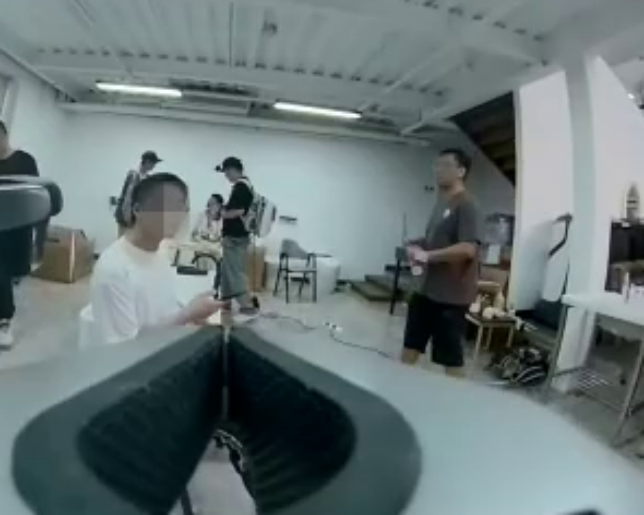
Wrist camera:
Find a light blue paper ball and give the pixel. Light blue paper ball not visible.
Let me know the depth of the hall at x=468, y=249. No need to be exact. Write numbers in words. Six feet.
